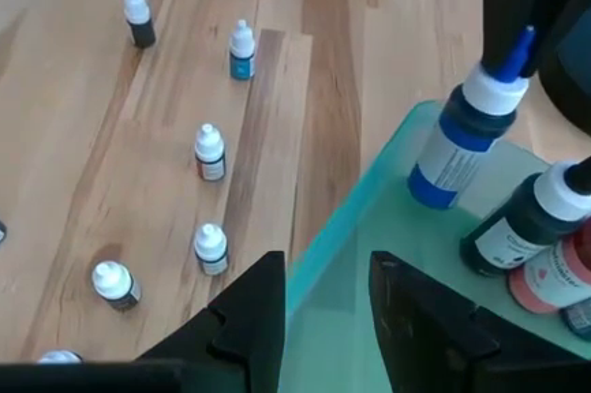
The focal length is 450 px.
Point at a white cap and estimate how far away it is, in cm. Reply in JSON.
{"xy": [493, 96], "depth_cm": 21.2}
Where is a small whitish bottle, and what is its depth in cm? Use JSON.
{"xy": [210, 240], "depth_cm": 23.8}
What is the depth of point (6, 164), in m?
0.294
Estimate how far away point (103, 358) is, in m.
0.244
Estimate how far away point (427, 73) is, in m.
0.370
